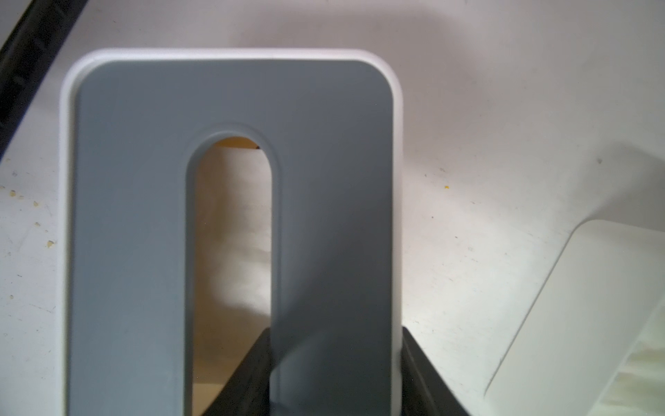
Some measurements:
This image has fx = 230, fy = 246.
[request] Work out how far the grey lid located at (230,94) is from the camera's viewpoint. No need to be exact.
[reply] 8 cm
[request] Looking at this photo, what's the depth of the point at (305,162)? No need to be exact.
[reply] 8 cm
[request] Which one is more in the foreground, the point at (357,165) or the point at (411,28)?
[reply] the point at (357,165)
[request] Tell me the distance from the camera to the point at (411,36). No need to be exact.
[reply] 16 cm
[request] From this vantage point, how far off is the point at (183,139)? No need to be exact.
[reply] 8 cm
